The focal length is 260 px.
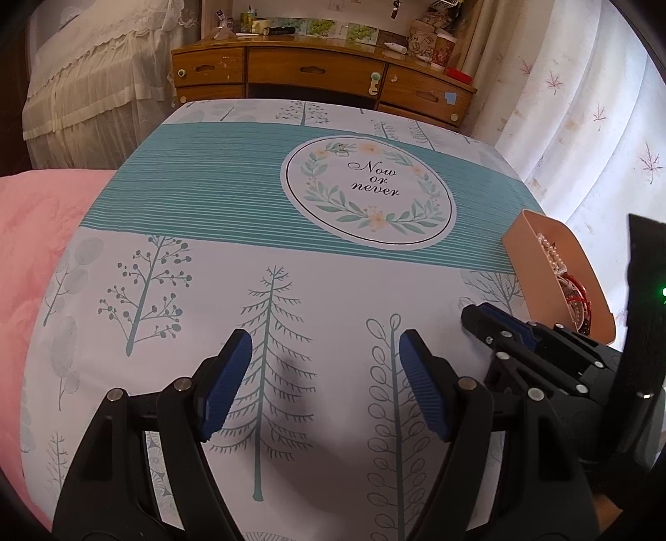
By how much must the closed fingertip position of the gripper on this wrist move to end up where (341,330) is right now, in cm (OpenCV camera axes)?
(1.0, 1.2, 3.7)

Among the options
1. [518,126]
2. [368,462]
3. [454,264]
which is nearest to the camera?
[368,462]

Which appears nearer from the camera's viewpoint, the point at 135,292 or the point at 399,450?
the point at 399,450

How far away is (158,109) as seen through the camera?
796mm

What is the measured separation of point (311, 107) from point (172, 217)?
12.47 inches

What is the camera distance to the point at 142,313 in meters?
0.15

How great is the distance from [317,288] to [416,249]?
0.10 meters

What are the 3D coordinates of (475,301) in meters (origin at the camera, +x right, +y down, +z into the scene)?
(0.132, 0.036, 0.196)

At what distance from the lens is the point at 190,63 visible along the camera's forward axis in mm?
664

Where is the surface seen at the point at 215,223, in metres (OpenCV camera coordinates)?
(-0.097, -0.034, 0.208)

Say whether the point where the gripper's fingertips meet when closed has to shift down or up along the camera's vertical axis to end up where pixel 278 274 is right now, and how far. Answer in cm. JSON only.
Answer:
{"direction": "up", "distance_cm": 2.5}

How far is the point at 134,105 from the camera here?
68.9 cm

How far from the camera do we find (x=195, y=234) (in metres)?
0.20

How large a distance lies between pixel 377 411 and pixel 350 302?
0.08 metres

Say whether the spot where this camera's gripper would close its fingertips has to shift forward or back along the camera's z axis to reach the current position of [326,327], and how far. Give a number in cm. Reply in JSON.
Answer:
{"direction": "forward", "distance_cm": 3.8}

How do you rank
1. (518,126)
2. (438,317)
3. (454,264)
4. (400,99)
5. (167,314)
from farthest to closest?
(400,99) → (518,126) → (454,264) → (438,317) → (167,314)

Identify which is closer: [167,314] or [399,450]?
[399,450]

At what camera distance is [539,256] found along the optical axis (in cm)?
18.8

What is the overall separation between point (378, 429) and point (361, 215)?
18.2 cm

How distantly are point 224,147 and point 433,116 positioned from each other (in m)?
0.84

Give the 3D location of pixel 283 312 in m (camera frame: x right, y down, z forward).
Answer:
(-0.029, 0.035, 0.170)

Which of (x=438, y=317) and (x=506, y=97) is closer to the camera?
(x=438, y=317)

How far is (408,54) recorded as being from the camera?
0.91 metres

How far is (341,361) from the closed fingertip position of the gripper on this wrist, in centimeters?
4.0

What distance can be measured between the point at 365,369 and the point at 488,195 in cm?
30.7

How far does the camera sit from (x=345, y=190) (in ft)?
0.84

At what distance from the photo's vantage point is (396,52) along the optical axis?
92.2 cm
